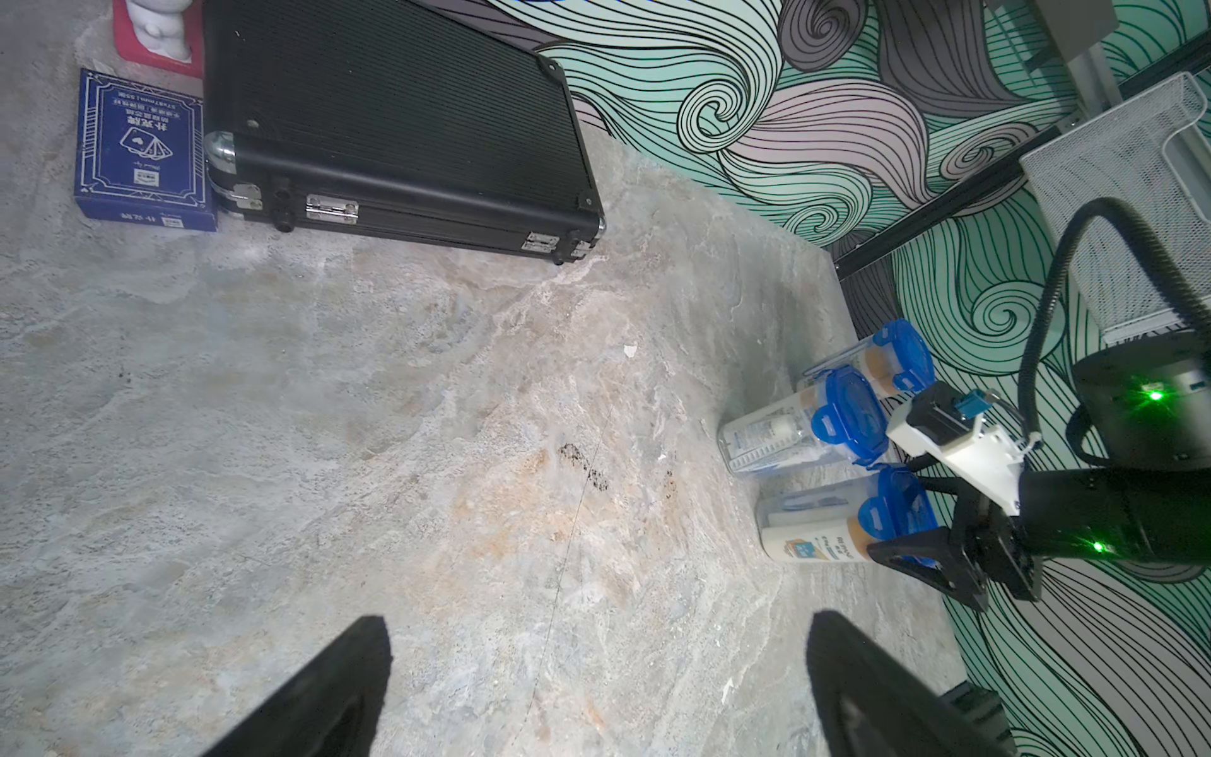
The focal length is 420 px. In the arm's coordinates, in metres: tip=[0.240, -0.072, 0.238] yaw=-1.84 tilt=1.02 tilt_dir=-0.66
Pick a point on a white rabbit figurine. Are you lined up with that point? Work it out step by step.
White rabbit figurine: pixel (166, 33)
Where the gripper would land, going straight down: (409, 611)
Gap right in the image ≈ -0.218 m
Gap up in the image ≈ 0.333 m
Image right, in the arm's axes = (cos(yaw), sin(yaw)) = (cos(-1.84), sin(-1.84)) = (-0.266, -0.964)
Image up, in the arm's axes = (-sin(yaw), cos(yaw)) = (0.964, -0.266)
Move = gap right * image right + gap up * image up = -0.218 * (-0.266, -0.964) + 0.333 * (0.964, -0.266) = (0.379, 0.122) m
New position = tip + move = (0.240, -0.072) + (0.379, 0.122) = (0.619, 0.050) m
Length of the move = sqrt(0.379^2 + 0.122^2) = 0.398 m
Lined up (within 0.02 m)? 0.398 >= 0.02, so no
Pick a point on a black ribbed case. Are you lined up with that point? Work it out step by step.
Black ribbed case: pixel (388, 124)
Where the gripper would land, going straight down: (409, 611)
Gap right in the image ≈ -0.080 m
Gap up in the image ≈ 0.308 m
Image right, in the arm's axes = (cos(yaw), sin(yaw)) = (cos(-1.84), sin(-1.84)) = (-0.266, -0.964)
Image up, in the arm's axes = (-sin(yaw), cos(yaw)) = (0.964, -0.266)
Move = gap right * image right + gap up * image up = -0.080 * (-0.266, -0.964) + 0.308 * (0.964, -0.266) = (0.318, -0.005) m
New position = tip + move = (0.240, -0.072) + (0.318, -0.005) = (0.558, -0.077) m
Length of the move = sqrt(0.318^2 + (-0.005)^2) = 0.318 m
Lined up (within 0.02 m)? 0.318 >= 0.02, so no
